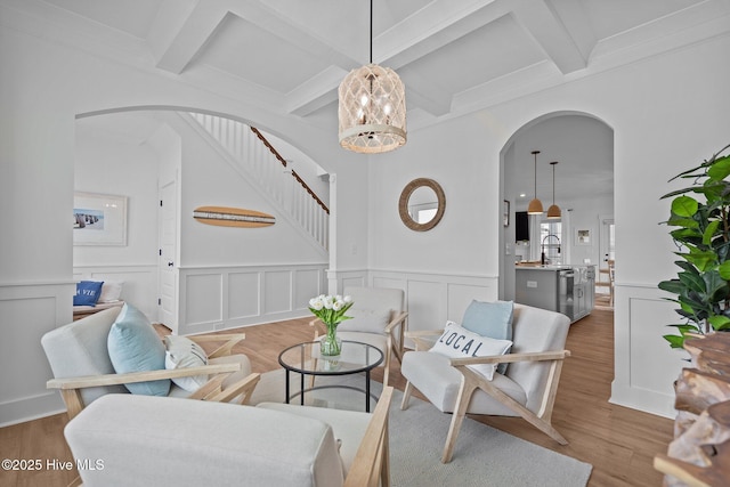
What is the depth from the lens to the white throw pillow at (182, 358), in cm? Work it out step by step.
Edge pixels: (186, 337), (186, 391)
Real span across the line of sight ≈ 29.1 cm
Span in pixels = 391 - 337 = 54 px
Focal length ≈ 340 px
Depth = focal length × real span / span in pixels = 340 × 29.1 / 54 = 183.2 cm
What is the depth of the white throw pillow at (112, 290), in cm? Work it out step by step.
Edge pixels: (98, 301), (122, 282)
Real span across the line of sight ≈ 42.5 cm
Span in pixels = √((122 - 98)² + (301 - 282)²) = 31 px
Depth = focal length × real span / span in pixels = 340 × 42.5 / 31 = 466.1 cm
